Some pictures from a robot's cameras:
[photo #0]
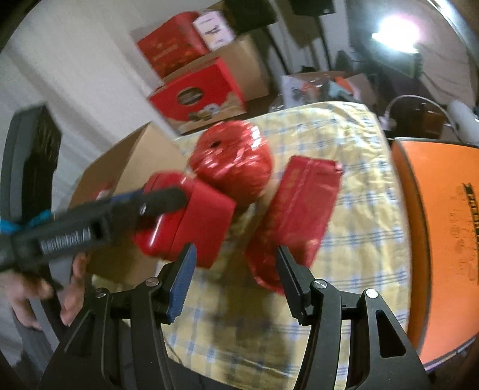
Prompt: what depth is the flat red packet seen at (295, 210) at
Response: Looking through the camera, the flat red packet seen at (295, 210) is about 19.3 centimetres away.

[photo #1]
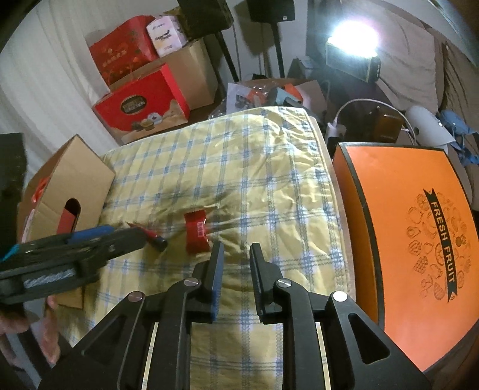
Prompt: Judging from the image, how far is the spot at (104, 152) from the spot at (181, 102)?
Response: The spot at (104, 152) and the spot at (181, 102) are 32.3 centimetres apart.

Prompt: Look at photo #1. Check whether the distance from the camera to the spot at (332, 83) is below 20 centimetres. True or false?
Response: False

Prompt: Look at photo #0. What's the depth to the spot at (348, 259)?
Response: From the look of it, the spot at (348, 259) is 15.2 centimetres from the camera.

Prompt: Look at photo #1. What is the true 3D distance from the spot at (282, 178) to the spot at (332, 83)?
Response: The Euclidean distance from the spot at (282, 178) to the spot at (332, 83) measures 51.2 centimetres.

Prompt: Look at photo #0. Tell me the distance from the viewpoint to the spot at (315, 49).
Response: The spot at (315, 49) has a depth from the camera of 65.4 centimetres.

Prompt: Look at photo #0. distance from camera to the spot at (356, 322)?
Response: Looking through the camera, the spot at (356, 322) is about 5.5 centimetres away.

